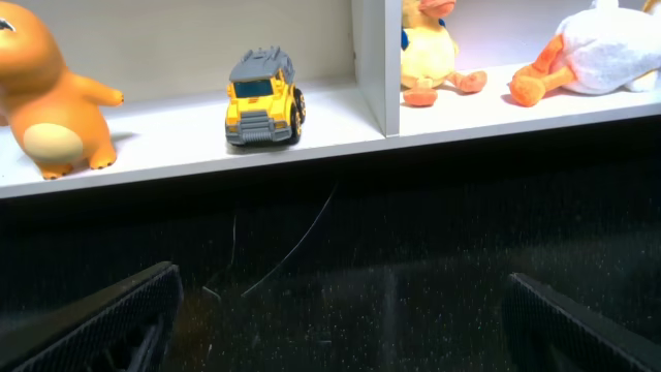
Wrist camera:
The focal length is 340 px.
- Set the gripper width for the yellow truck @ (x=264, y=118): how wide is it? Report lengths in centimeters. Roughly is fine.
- 7 centimeters
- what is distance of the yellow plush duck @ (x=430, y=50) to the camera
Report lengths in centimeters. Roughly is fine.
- 34 centimeters
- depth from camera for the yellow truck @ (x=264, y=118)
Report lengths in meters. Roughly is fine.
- 0.28 meters
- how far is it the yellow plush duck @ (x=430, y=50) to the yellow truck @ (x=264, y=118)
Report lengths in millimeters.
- 188 millimeters
